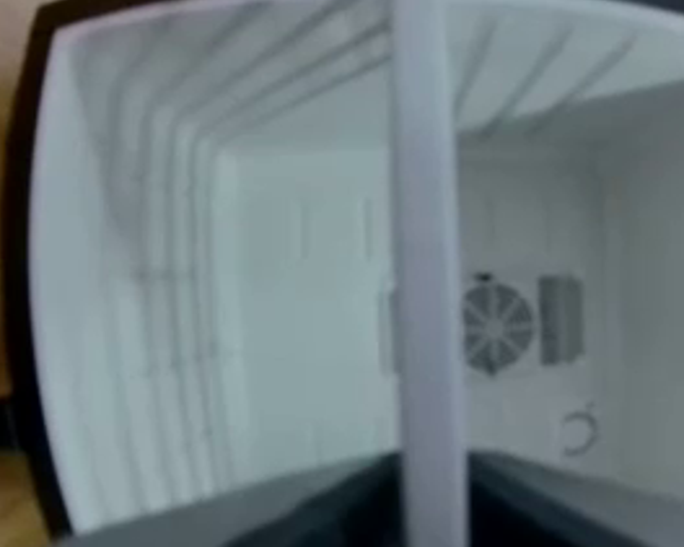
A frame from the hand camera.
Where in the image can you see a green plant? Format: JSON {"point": null}
What's the depth to pixel (509, 164) (cm)? Format: JSON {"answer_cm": 32.8}
What's the distance to the fridge at (107, 273) from the camera position (cm)? Format: JSON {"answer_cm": 21.1}
